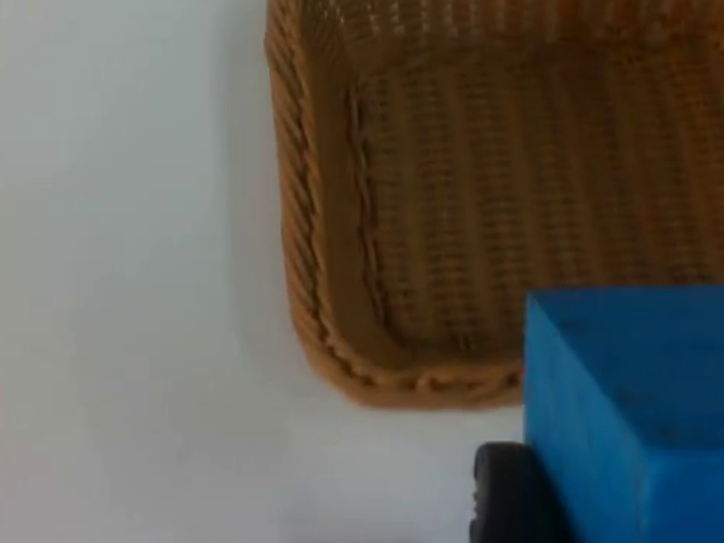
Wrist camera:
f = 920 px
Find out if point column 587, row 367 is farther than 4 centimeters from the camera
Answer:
Yes
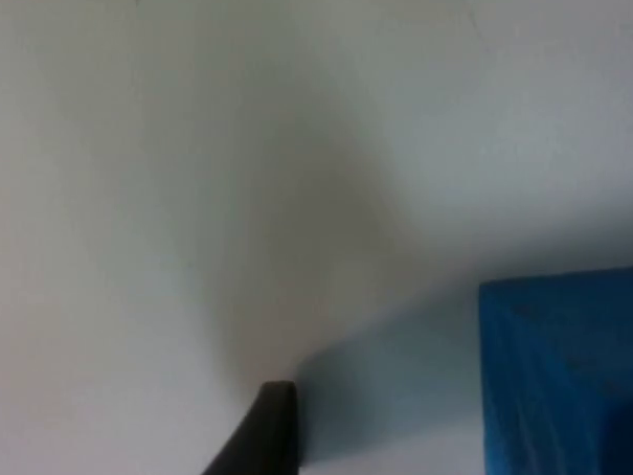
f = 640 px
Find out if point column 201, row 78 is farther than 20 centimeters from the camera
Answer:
No
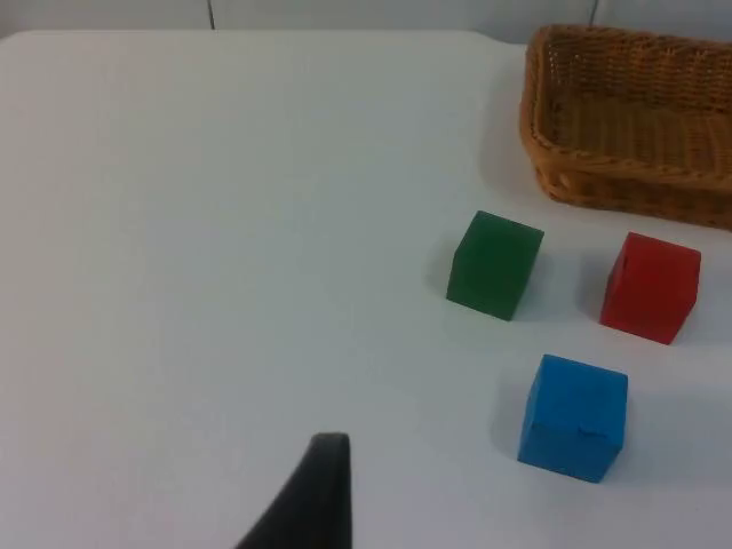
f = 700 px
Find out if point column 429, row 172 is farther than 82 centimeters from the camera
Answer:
No
